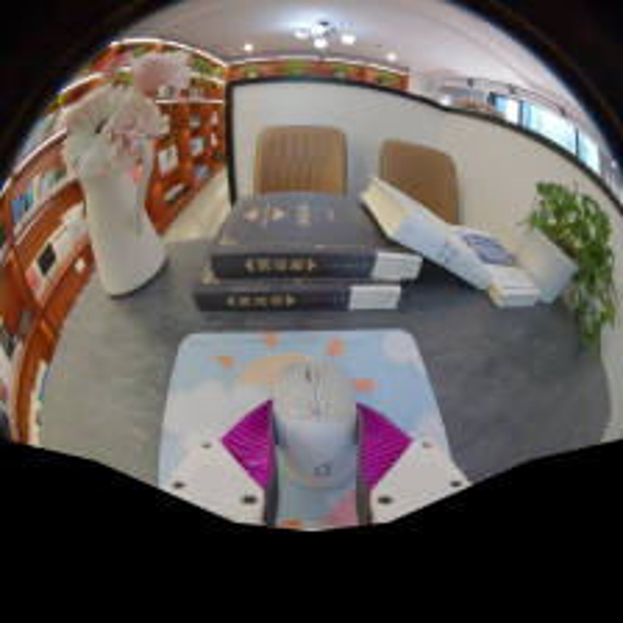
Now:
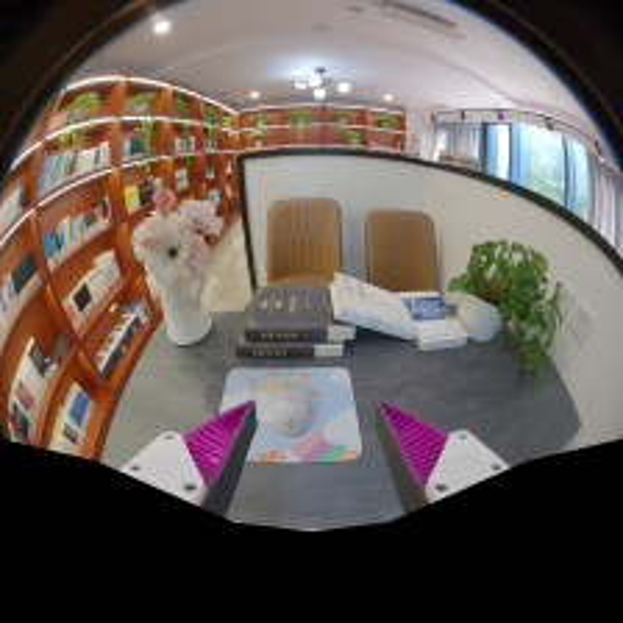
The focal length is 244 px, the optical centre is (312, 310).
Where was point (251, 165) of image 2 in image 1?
[241, 92]
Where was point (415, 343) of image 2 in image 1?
[488, 295]
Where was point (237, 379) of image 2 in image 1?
[197, 357]
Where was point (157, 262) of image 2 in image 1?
[78, 144]
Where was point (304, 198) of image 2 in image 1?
[303, 126]
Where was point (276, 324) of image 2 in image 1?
[276, 244]
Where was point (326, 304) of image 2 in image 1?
[363, 219]
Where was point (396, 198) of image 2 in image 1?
[409, 138]
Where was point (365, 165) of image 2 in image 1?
[376, 99]
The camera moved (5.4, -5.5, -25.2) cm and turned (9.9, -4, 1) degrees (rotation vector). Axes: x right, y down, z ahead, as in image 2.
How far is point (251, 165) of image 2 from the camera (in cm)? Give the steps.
In image 1: (241, 92)
Lens distortion: too large to triangulate
Estimated depth ≈ 119.7 cm
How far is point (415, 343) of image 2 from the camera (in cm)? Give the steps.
In image 1: (488, 295)
Lens distortion: too large to triangulate
Estimated depth ≈ 55.0 cm
